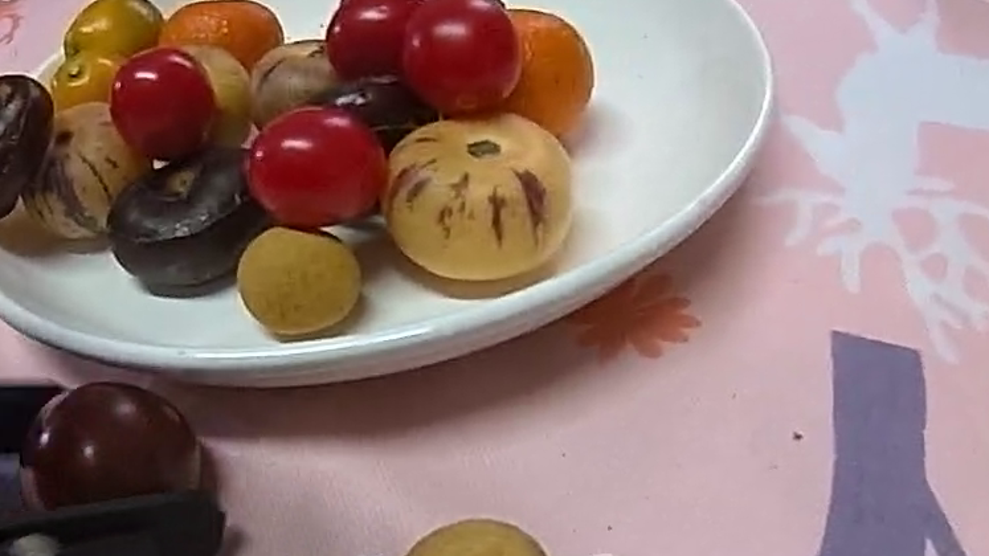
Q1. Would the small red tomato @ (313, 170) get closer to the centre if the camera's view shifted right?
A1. no

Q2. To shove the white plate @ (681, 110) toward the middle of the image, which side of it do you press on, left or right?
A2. right

